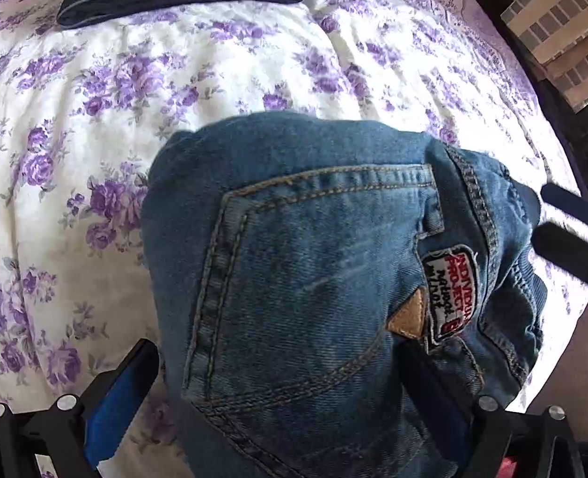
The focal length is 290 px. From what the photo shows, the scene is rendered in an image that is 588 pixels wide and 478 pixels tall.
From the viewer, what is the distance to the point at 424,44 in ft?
0.955

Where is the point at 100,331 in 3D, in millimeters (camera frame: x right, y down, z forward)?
(-87, 40, 104)

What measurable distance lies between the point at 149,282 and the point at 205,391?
0.222ft

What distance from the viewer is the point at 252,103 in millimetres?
162

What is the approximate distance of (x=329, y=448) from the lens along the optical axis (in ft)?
0.239

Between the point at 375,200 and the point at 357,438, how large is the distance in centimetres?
7.7

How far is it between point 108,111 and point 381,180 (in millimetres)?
159

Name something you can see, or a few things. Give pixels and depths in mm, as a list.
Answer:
- flowered bedspread [44,142]: 117 mm

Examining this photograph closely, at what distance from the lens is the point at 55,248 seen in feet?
0.349

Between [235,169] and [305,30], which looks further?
[305,30]

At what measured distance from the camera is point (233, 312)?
74mm

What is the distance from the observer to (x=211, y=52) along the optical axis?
0.167 m

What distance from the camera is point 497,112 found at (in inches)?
11.93

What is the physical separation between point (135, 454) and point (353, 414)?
10.1cm

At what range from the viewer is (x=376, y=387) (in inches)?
3.27

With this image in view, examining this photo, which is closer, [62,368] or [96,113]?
[62,368]

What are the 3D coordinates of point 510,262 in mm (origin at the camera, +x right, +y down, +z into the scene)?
(113, 9, 119)

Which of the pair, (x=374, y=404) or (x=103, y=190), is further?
(x=103, y=190)
